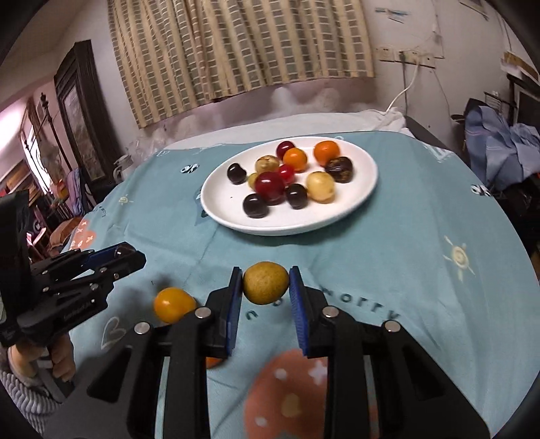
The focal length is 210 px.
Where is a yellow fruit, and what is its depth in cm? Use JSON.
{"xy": [265, 279], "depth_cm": 11.3}
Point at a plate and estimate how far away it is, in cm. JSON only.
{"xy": [222, 199], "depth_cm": 31.2}
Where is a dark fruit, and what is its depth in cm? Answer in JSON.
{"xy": [340, 168], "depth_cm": 27.3}
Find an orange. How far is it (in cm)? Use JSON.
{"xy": [173, 302], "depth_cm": 16.6}
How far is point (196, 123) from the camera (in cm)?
114.9
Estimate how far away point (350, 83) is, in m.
0.824
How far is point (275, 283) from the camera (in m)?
0.113
